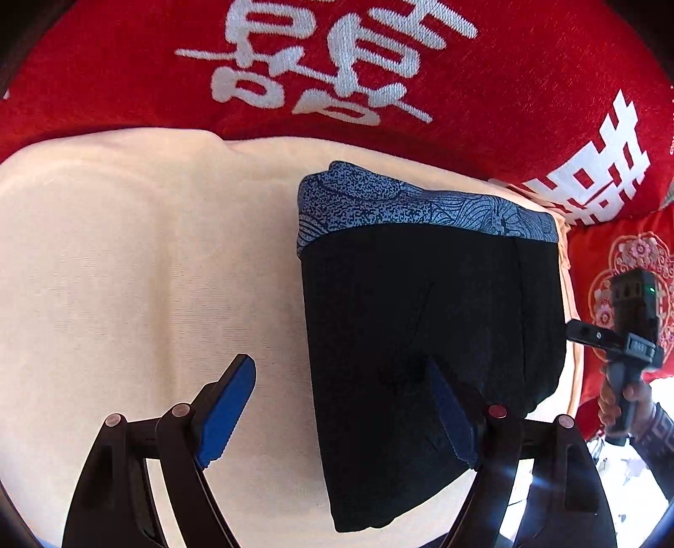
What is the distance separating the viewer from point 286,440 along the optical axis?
166 millimetres

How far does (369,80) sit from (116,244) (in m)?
0.209

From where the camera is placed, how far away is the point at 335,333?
0.116m

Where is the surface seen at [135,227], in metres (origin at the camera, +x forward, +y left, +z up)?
(0.144, 0.148, 0.043)

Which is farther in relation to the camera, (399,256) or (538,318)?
(538,318)

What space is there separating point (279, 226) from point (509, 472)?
0.186 metres

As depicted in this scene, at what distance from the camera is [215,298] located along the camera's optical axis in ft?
0.539

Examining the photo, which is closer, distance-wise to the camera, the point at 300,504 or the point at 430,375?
the point at 430,375

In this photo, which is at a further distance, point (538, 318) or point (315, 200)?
point (538, 318)

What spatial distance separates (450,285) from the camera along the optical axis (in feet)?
0.431

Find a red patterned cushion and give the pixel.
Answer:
(632, 253)

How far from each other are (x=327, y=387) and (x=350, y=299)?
1.67 inches

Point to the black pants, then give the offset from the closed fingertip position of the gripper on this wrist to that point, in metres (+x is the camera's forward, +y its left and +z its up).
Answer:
(426, 337), offset (-0.010, -0.043, 0.010)

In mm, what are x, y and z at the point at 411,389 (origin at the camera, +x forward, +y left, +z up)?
(112, -34, -48)

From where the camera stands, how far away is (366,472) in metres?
0.101

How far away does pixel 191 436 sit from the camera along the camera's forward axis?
0.061 m

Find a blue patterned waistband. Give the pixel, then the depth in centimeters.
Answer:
[421,202], 13.1 centimeters

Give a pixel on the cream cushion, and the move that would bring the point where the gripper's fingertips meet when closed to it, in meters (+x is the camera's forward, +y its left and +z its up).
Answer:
[148,274], offset (0.017, 0.134, 0.044)

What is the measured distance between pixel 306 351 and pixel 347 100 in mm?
180

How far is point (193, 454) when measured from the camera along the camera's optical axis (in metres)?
0.053

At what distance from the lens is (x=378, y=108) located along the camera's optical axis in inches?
6.13
